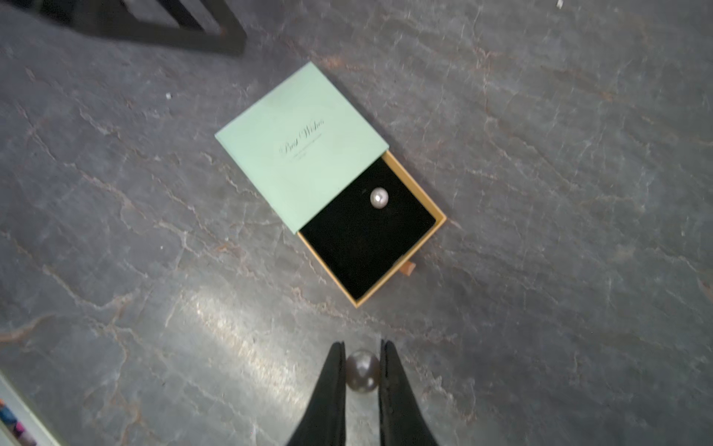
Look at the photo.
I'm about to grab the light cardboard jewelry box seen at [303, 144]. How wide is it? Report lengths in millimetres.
90 mm
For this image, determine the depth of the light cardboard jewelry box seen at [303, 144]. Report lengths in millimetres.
182 mm
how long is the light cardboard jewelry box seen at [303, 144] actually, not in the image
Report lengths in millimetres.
155 mm
